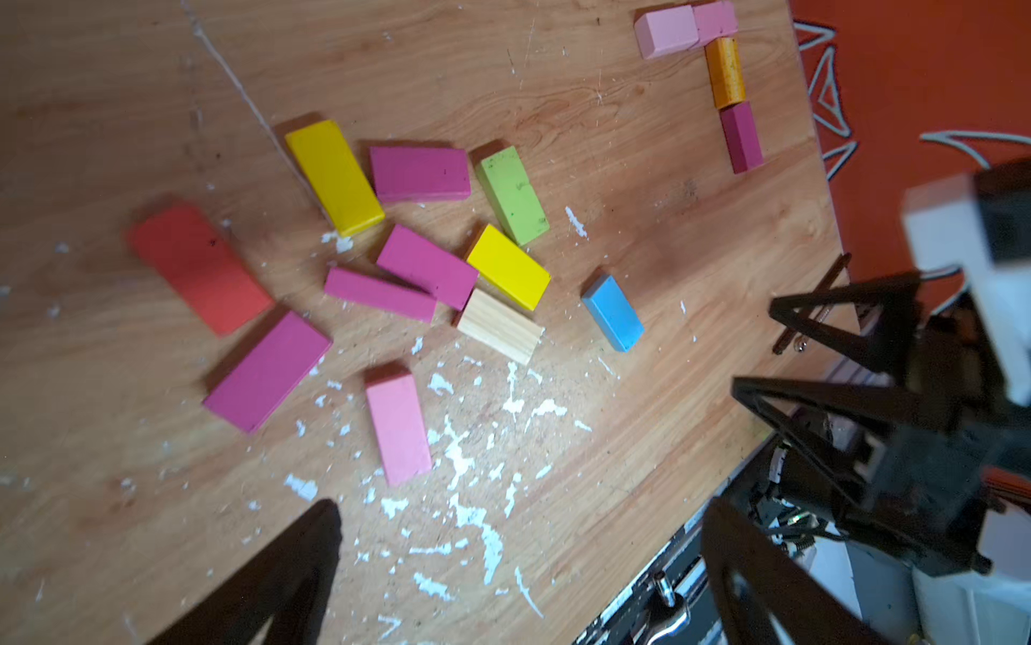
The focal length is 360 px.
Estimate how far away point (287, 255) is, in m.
0.21
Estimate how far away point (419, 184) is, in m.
0.23
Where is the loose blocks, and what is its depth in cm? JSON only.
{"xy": [423, 269], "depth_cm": 22.5}
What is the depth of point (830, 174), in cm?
51.4
